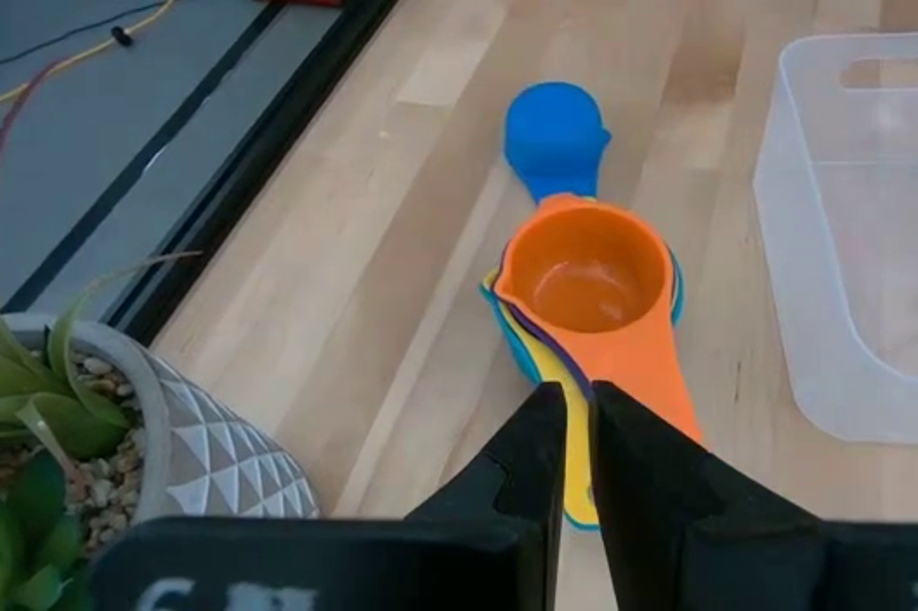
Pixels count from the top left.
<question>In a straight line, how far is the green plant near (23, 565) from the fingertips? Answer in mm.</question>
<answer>The green plant near (23, 565) is 137 mm away.</answer>
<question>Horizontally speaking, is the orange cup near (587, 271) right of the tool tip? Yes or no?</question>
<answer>yes</answer>
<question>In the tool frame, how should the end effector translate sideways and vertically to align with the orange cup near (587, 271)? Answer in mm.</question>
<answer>It's 23 mm right and 25 mm down.</answer>
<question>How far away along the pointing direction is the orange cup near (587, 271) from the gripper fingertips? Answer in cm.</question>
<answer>About 17.4 cm, forward only.</answer>
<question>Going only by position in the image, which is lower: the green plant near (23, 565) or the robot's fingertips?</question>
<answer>In the image, the green plant near (23, 565) appears lower than the robot's fingertips.</answer>
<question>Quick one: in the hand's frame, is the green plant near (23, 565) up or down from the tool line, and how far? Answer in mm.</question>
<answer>Move the gripper 48 mm down.</answer>
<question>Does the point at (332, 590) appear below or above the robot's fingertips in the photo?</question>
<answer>The point at (332, 590) appears below the robot's fingertips in the photo.</answer>
